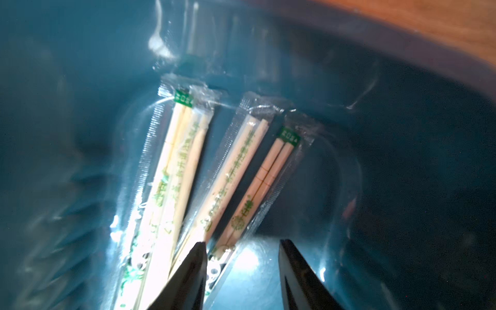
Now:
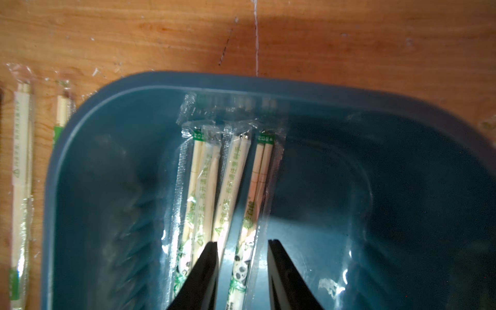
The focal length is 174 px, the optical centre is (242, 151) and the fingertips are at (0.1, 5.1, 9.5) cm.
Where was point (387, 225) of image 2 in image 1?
[376, 225]
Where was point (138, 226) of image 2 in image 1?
[76, 208]
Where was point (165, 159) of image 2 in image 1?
[125, 123]
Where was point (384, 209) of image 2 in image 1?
[373, 208]
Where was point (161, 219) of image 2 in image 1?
[113, 202]
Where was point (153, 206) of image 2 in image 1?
[101, 183]
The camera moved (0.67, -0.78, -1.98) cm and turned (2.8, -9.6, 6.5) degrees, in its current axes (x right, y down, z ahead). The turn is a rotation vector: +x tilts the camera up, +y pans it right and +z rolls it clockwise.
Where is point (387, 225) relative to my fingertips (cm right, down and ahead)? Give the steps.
Match in image 1: (376, 225)
Lens distortion: small
Without the rotation = (376, 225) rotated by (-2.8, 9.6, -6.5) degrees = (444, 228)
Shift in x = 444 − 387 = 57 px
Pixels from centre = 444 − 242 = 202 px
Depth = (focal length × move right − pixels from centre × move ahead) / shift = (174 × 0.67 − 202 × (-1.98)) / 57 = (116.58 − (-399.96)) / 57 = 516.54 / 57 = 9.1 cm
Right of the camera ≈ 7.6 cm
Down from the camera ≈ 3.6 cm
From the fingertips = (right, down, depth) − fingertips = (7.6, 3.6, 9.1) − (0.1, 5.1, 9.5) = (7.5, -1.5, -0.4) cm
If I closed now, would that point be between the fingertips? no
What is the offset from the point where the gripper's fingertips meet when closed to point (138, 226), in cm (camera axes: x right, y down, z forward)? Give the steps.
Match in image 1: (76, 208)
Lens distortion: small
Without the rotation = (76, 208) rotated by (-2.8, 9.6, -6.5) degrees = (129, 225)
Shift in x = 129 − 138 = -9 px, too small to triangulate
Depth by eye ≈ 11.8 cm
Right of the camera ≈ -7.1 cm
Down from the camera ≈ 4.8 cm
From the fingertips = (right, down, depth) − fingertips = (-7.1, 4.8, 11.8) − (0.1, 5.1, 9.5) = (-7.2, -0.3, 2.3) cm
If I closed now, would that point be between the fingertips? no
